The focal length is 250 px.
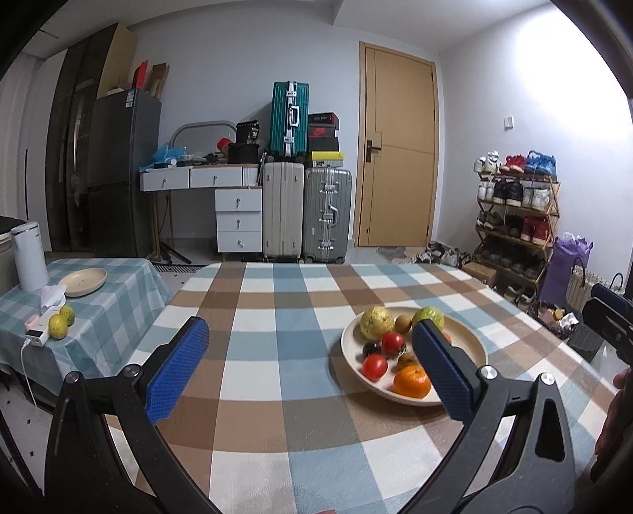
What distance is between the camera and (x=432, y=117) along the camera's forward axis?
2.623 meters

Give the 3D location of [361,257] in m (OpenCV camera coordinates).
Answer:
(0.499, 0.009, 2.706)

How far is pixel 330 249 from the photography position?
2.415m

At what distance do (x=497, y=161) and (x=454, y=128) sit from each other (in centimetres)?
126.3

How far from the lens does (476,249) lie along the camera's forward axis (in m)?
1.919

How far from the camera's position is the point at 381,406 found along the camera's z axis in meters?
0.248

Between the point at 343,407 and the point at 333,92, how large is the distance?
2975mm

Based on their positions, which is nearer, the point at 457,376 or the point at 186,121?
the point at 457,376

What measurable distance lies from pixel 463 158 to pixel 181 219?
11.342 ft

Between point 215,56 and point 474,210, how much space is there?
137.95 inches

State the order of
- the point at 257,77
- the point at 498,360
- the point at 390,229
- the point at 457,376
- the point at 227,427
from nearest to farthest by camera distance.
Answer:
the point at 457,376, the point at 227,427, the point at 498,360, the point at 257,77, the point at 390,229

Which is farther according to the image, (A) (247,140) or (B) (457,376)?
(A) (247,140)

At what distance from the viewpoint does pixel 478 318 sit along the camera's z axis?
43.2cm

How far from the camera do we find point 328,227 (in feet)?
7.728

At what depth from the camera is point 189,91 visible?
2048 millimetres

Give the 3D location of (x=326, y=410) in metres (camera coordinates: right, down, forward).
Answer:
(0.013, 0.179, 0.244)

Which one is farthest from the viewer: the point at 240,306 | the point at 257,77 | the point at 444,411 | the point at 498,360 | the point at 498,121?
the point at 257,77

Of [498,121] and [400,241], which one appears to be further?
[400,241]

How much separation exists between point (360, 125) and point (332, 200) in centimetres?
110.5

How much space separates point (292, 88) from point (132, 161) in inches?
64.75

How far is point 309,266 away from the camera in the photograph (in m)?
0.692

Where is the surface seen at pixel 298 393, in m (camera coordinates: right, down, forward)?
(-0.021, 0.169, 0.268)

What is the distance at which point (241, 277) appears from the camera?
590 millimetres
